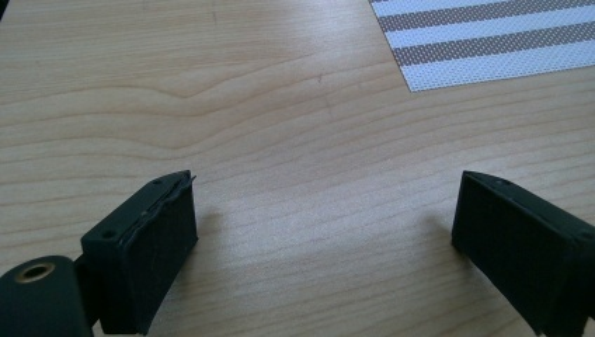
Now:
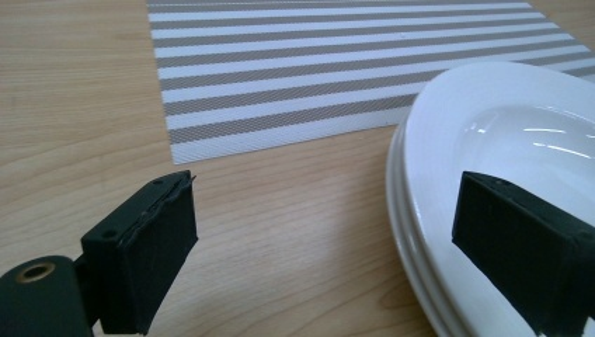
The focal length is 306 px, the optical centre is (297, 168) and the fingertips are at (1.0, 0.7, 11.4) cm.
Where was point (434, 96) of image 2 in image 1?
out of view
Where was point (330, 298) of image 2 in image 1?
out of view
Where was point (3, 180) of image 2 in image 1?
[222, 100]
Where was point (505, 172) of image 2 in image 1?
out of view
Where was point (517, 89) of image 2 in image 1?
out of view
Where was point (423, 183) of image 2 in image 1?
out of view
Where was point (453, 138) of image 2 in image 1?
out of view
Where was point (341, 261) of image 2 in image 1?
out of view
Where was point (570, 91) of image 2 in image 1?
out of view
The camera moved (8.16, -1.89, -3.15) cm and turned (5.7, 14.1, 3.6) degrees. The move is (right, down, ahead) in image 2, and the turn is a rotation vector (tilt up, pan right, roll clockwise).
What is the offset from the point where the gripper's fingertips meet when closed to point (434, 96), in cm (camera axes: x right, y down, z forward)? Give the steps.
Match in image 1: out of view, so can't triangulate
Depth by eye ≈ 16.0 cm
Right of the camera = (x − centre x) × depth ÷ focal length = (434 − 297) × 16.0 ÷ 306 = 7.2 cm
Down from the camera = (y − centre y) × depth ÷ focal length = (96 − 168) × 16.0 ÷ 306 = -3.8 cm
From the fingertips = (right, down, depth) − fingertips = (7.2, -3.8, 16.0) − (1.0, 0.7, 11.4) = (6.2, -4.5, 4.6) cm
If I closed now, would that point be between the fingertips? no
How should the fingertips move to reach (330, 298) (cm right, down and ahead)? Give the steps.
Match in image 1: out of view, so can't triangulate
Depth by eye ≈ 14.4 cm
Right of the camera = (x − centre x) × depth ÷ focal length = (330 − 297) × 14.4 ÷ 306 = 1.6 cm
Down from the camera = (y − centre y) × depth ÷ focal length = (298 − 168) × 14.4 ÷ 306 = 6.1 cm
From the fingertips = (right, down, depth) − fingertips = (1.6, 6.1, 14.4) − (1.0, 0.7, 11.4) = (0.6, 5.4, 3.0) cm
If I closed now, would that point be between the fingertips? no
